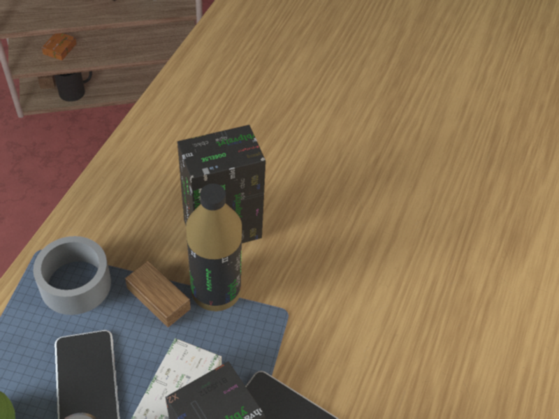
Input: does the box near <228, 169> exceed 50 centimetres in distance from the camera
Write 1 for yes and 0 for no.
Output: 1
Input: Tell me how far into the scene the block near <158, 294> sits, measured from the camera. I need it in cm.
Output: Measured from the camera, the block near <158, 294> is 105.3 centimetres away.
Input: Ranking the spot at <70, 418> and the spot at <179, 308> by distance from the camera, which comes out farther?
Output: Comparing the spot at <70, 418> with the spot at <179, 308>, the object at greater depth is the spot at <179, 308>.
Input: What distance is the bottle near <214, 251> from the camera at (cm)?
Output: Relative to the camera, the bottle near <214, 251> sits at a depth of 95.6 centimetres.
